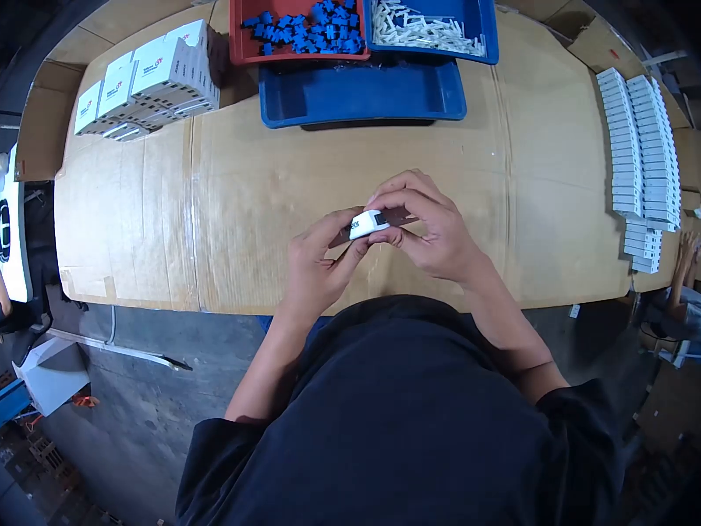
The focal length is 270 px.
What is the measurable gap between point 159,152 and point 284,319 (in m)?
0.443

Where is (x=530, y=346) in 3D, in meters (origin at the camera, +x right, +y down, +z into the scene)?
(0.271, 0.121, 0.324)

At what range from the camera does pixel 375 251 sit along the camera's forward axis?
1.566ft

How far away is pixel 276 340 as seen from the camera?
0.335 m

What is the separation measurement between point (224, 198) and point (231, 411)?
1.225 feet

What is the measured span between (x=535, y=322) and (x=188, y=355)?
203.4cm

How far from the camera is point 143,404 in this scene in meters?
1.338

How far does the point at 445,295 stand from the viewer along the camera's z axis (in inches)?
18.79

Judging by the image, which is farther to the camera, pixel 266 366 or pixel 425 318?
pixel 425 318

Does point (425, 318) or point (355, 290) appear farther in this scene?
point (355, 290)

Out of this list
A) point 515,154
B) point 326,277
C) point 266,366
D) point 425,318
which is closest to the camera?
point 326,277

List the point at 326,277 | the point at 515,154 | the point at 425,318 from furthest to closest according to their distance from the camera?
the point at 515,154
the point at 425,318
the point at 326,277

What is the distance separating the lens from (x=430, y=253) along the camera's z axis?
0.900 ft

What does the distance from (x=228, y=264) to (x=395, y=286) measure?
311mm

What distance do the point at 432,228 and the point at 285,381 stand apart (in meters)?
0.282

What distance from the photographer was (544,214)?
18.34 inches

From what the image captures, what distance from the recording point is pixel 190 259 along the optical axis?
46.7 centimetres

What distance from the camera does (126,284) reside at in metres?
0.471

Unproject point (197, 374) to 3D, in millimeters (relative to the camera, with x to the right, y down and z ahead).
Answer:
(-879, 650, 1290)

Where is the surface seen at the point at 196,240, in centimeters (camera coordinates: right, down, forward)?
(-29.8, -4.6, 46.3)

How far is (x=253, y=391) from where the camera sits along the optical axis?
0.344m

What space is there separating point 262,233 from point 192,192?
0.557 ft
